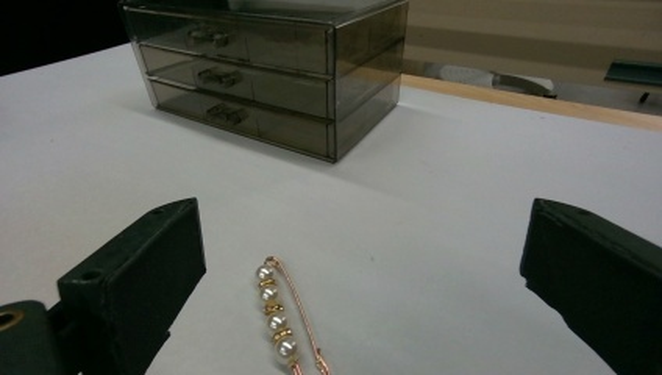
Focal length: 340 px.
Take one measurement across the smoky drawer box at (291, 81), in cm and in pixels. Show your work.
Physical size ≈ 25.5 cm
Edges: (147, 81), (398, 81)
Size in pixels = 398 − 147 = 251 px
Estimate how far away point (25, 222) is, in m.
0.228
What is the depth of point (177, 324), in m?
0.166
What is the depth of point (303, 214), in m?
0.227
